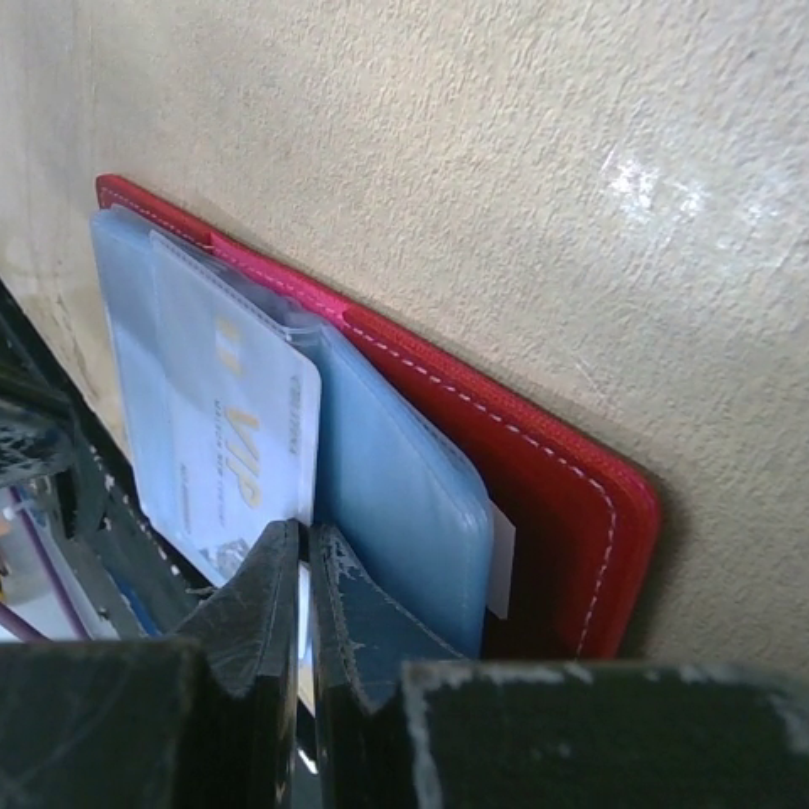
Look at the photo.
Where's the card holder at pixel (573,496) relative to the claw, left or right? Right
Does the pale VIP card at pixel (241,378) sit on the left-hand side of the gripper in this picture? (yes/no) Yes
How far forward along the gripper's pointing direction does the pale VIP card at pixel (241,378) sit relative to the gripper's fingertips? 0.021 metres
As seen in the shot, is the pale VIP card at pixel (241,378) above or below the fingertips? Above
